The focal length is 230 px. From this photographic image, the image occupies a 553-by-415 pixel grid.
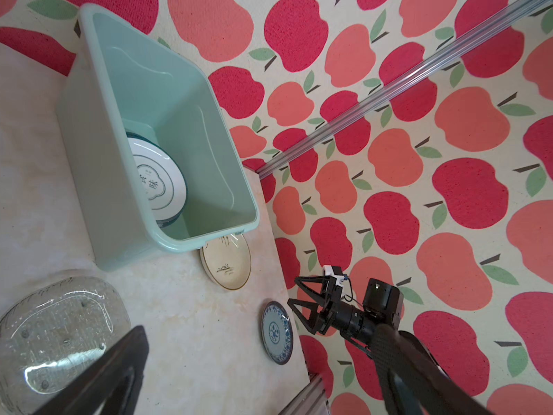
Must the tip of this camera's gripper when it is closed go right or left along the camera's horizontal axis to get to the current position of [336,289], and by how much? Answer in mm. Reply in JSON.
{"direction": "right", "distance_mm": 135}

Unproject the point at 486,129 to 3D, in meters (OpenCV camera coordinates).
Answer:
(0.562, -0.198, 0.660)

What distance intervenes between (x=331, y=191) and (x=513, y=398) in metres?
0.641

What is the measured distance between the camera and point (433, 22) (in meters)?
0.638

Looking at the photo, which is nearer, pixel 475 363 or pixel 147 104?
pixel 147 104

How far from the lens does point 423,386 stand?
7.1 cm

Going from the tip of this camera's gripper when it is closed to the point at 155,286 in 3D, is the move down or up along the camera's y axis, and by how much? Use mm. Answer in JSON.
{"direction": "down", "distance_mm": 91}

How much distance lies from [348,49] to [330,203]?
444 millimetres

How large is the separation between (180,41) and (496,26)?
833 millimetres

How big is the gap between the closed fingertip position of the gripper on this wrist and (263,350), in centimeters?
59.9

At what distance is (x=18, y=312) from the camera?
269 millimetres

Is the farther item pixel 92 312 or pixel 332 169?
pixel 332 169

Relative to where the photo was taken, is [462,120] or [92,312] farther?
[462,120]

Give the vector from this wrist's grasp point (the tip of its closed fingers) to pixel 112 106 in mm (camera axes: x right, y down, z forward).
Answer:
(-197, -167, 178)

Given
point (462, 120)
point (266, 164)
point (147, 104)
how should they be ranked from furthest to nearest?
point (266, 164) → point (462, 120) → point (147, 104)

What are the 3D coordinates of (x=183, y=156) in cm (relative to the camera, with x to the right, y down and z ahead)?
(-22.3, -11.4, 53.7)

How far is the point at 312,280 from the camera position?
0.538 meters

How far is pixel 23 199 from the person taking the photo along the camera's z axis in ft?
1.021

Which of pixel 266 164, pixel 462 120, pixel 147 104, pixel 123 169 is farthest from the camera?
pixel 266 164

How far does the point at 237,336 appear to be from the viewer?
554mm

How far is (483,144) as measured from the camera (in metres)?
0.659

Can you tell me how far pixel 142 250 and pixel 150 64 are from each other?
1.119 ft

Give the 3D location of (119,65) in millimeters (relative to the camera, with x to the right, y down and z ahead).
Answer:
(-286, -242, 398)

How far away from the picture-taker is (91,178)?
32.7 cm

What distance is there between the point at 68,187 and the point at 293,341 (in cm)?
66.2

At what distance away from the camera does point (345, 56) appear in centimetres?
64.9

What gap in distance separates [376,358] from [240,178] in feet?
1.372
